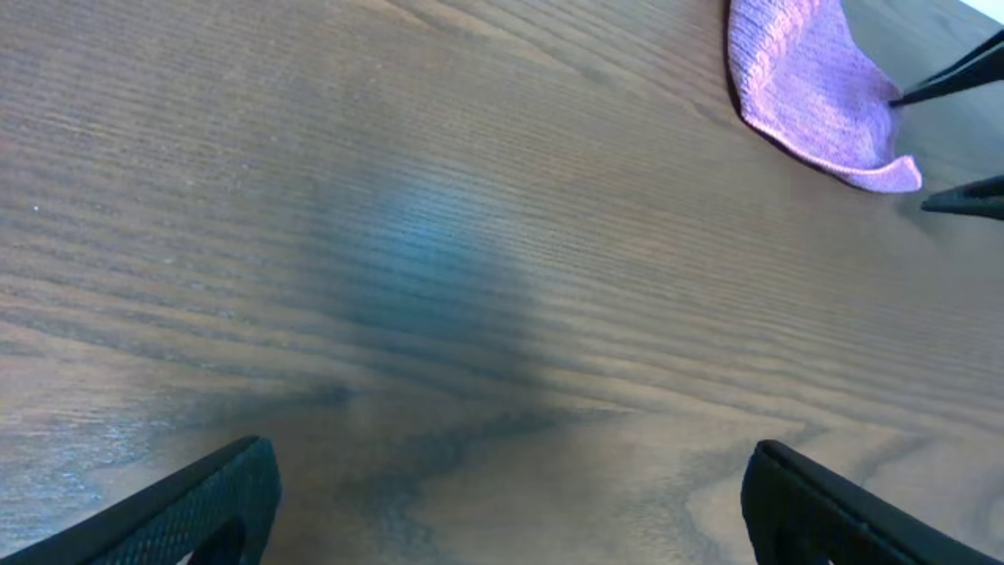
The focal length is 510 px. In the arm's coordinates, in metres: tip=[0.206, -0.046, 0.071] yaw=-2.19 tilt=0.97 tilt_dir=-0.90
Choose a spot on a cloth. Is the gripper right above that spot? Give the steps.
Cloth: at (818, 93)
Where the gripper would land: (403, 490)
Error right in the picture ≈ 0.262 m
Error up in the picture ≈ 0.267 m
Picture right, in the arm's axes = (cos(yaw), sin(yaw)) = (cos(-2.19), sin(-2.19)) = (-0.580, -0.814)
Picture up, in the arm's axes = (-sin(yaw), cos(yaw)) = (0.814, -0.580)
Move = error right × picture right + error up × picture up = 0.262 × (-0.580, -0.814) + 0.267 × (0.814, -0.580) = (0.065, -0.368) m
Goal = tip + move = (0.206, -0.046) + (0.065, -0.368) = (0.271, -0.414) m
Length of the move = √(0.065² + (-0.368)²) = 0.374 m
Lined up (within 0.02 m)? 0.374 ≥ 0.02, so no
